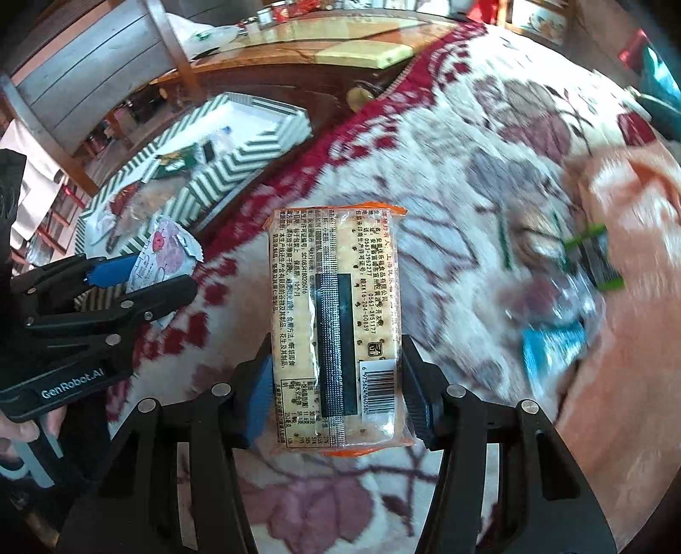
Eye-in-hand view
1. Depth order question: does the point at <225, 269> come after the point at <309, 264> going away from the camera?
Yes.
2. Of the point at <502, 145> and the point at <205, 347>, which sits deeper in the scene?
point at <502, 145>
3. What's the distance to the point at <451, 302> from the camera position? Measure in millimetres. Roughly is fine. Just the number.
169
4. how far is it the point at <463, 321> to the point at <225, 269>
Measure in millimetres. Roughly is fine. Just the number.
196
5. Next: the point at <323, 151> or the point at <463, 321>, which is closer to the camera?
point at <463, 321>
